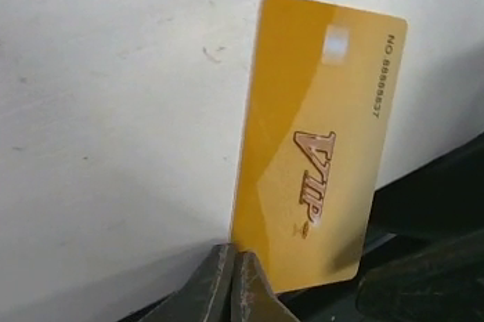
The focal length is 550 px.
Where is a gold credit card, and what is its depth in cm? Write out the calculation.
Pixel: (325, 60)
Endpoints: (284, 291), (336, 5)
Size in the image = sqrt((336 - 284)^2 + (291 - 5)^2) = 291 px
Physical size ≈ 8.5 cm
Distance from the camera = focal length * physical size / size in the image = 550 * 8.5 / 291 = 16.1 cm
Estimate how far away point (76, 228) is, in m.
0.126
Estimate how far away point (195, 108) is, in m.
0.133
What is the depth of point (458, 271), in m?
0.145
